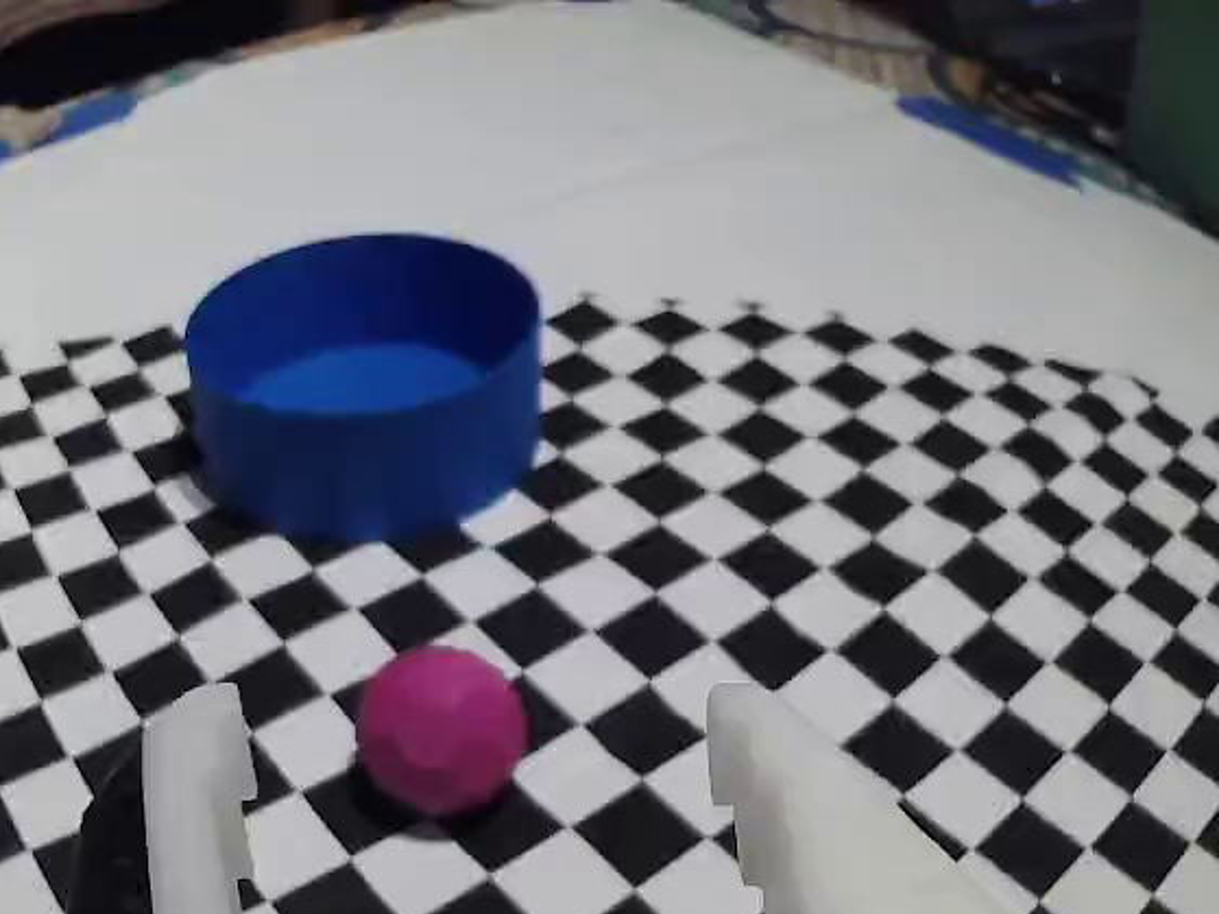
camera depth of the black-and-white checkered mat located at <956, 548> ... 310 millimetres.
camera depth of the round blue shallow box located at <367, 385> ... 360 millimetres.
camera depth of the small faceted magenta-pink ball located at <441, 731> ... 220 millimetres.
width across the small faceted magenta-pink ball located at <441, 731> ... 32 millimetres.
